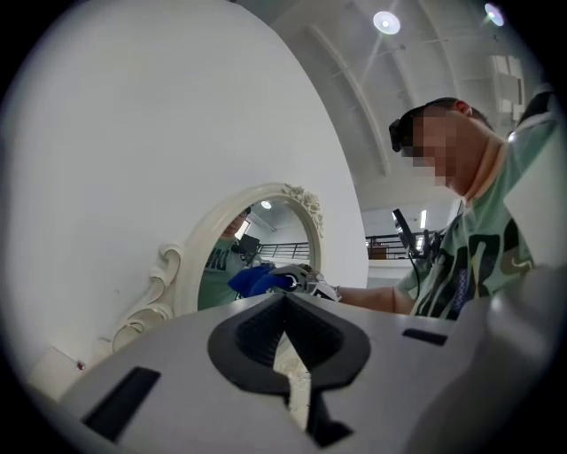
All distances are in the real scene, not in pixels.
[request] Judging from the image, how far is the spot at (x=162, y=242) from the spot at (x=233, y=164)?
[reply] 27.2cm.
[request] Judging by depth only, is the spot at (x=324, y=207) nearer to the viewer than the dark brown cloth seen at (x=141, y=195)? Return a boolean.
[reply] I can't spot any dark brown cloth.
[request] Where in the image can you see any cloth?
[reply] (x=258, y=280)
[request] Please report the distance between the lens and the spot at (x=297, y=215).
[reply] 56.3cm.
